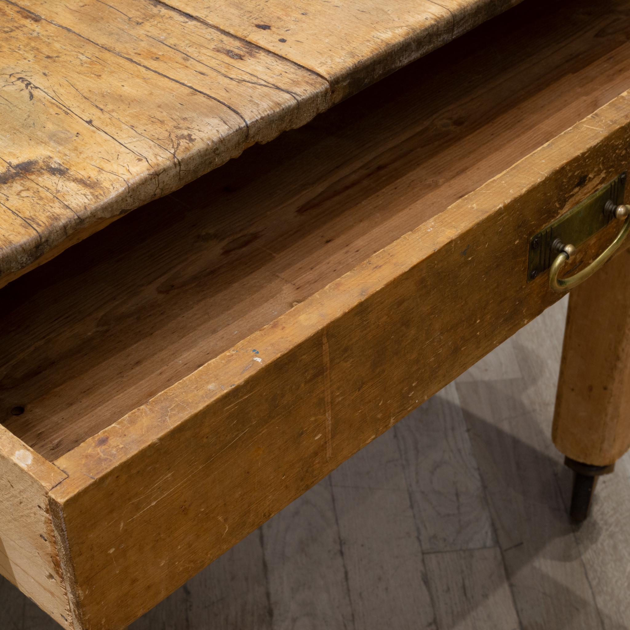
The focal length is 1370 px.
the brass mounting plate depth - 1035 mm
